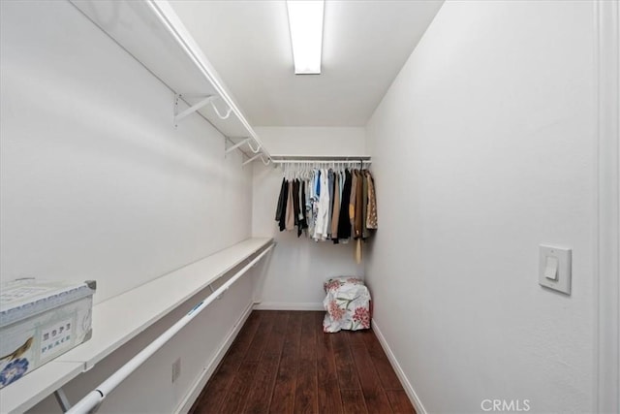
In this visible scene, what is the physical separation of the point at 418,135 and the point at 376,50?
26.3 inches

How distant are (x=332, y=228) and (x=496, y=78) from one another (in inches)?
71.0

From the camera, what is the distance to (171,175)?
1301 mm

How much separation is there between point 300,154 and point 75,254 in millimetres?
2384

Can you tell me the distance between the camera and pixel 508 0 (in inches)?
31.0

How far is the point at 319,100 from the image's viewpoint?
2.25 meters

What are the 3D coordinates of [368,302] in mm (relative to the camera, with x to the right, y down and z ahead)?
(638, 1044, 2455)

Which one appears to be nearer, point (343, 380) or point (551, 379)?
point (551, 379)

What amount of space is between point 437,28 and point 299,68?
90cm

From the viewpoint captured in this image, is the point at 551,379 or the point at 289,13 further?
the point at 289,13

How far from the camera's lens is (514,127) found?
76cm

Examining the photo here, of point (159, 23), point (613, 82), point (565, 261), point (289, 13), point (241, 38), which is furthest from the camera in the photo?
point (241, 38)

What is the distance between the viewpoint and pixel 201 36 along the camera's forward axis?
142cm

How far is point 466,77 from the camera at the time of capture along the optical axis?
1008 millimetres

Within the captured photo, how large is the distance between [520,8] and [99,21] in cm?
147

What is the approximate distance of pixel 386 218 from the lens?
81.2 inches

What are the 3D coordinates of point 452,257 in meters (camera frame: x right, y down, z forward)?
(0.69, 0.24, 1.09)

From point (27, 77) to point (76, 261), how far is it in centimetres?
58

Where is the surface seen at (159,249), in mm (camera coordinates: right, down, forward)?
(-798, 226, 1195)

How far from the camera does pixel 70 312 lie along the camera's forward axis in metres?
0.57

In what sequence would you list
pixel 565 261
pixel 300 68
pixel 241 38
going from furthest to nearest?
pixel 300 68, pixel 241 38, pixel 565 261

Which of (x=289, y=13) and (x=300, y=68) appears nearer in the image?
(x=289, y=13)

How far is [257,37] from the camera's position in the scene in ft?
4.70
